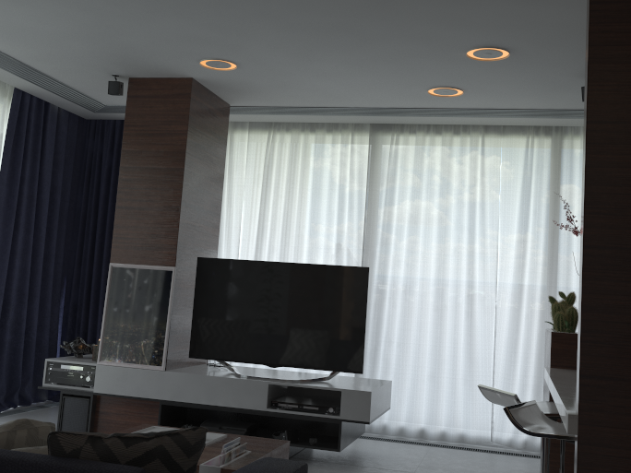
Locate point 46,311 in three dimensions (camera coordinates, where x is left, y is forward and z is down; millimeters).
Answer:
(2320, 7058, 642)

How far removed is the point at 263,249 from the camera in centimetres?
708

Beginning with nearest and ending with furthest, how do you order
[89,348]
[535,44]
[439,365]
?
[535,44] → [89,348] → [439,365]

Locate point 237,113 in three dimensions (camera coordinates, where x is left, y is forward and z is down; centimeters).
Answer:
(65, 679, -103)

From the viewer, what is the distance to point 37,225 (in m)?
6.88

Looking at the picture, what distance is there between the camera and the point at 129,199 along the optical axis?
5763 millimetres

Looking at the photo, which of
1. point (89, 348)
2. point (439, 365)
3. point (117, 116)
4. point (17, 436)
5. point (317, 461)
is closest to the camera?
point (17, 436)

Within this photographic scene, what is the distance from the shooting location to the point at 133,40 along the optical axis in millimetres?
4940

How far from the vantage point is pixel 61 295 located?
737 cm

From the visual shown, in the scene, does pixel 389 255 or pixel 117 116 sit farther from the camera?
pixel 117 116

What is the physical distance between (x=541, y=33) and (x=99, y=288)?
4.62m

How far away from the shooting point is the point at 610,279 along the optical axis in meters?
2.56

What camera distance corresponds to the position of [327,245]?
272 inches

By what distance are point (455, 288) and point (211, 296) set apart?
207 centimetres

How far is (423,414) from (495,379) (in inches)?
25.3

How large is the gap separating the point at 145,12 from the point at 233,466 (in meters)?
2.47

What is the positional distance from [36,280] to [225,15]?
3.49 m

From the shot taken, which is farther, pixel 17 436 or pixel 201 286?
pixel 201 286

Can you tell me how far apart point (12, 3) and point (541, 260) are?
4319mm

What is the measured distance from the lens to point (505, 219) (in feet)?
21.6

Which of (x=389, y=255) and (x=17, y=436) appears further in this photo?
(x=389, y=255)

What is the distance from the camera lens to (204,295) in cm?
572

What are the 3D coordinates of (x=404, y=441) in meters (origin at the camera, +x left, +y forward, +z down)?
(-0.70, 6.47, 1.60)
